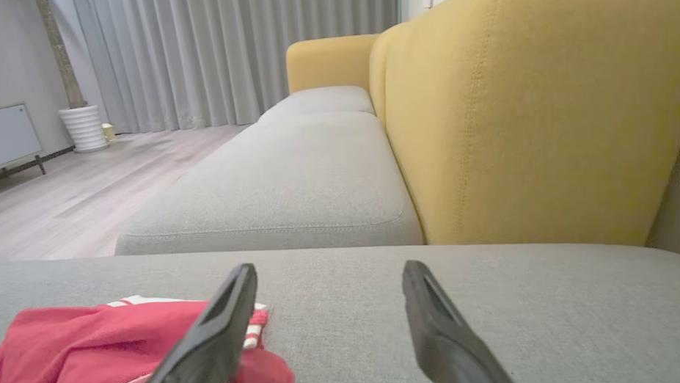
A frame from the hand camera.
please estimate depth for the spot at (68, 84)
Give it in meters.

3.084

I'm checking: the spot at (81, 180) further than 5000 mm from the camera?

no

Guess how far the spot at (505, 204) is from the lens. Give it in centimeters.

51.7

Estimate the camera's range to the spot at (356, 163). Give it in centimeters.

82.7

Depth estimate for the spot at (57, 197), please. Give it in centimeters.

200.1

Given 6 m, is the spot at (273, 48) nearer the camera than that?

yes

